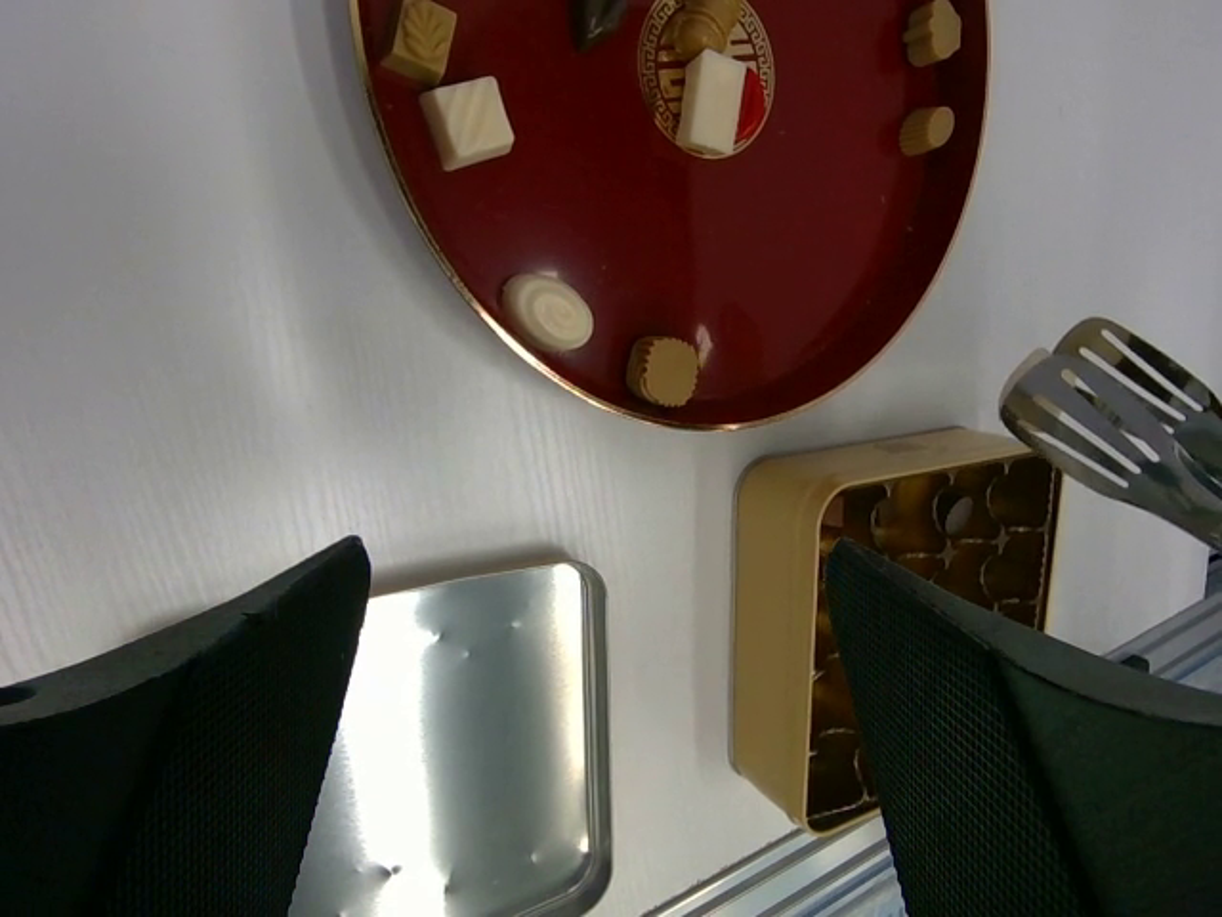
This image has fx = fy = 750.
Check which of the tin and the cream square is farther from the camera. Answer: The tin
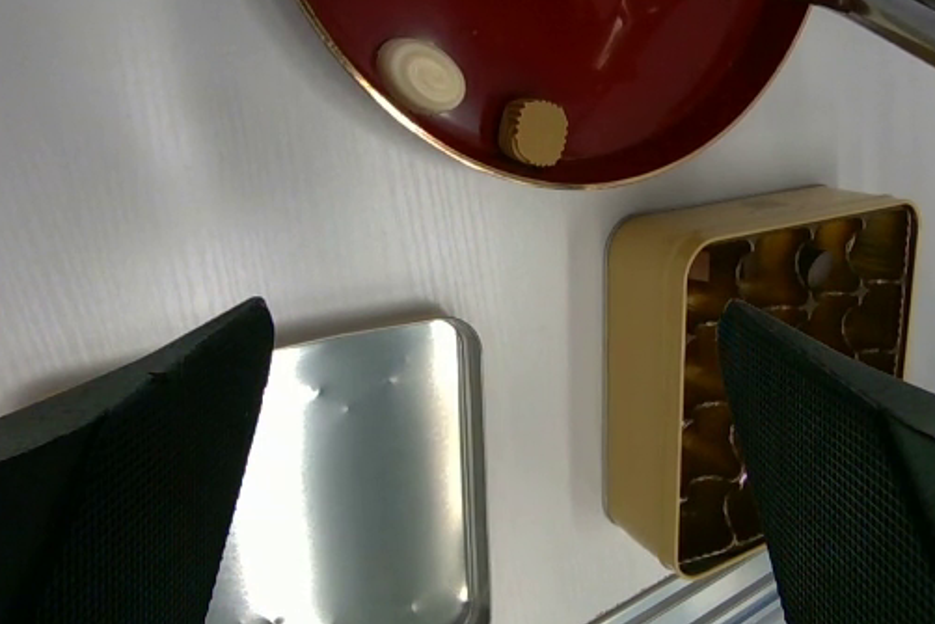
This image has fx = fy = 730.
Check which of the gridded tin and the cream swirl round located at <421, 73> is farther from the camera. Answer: The gridded tin
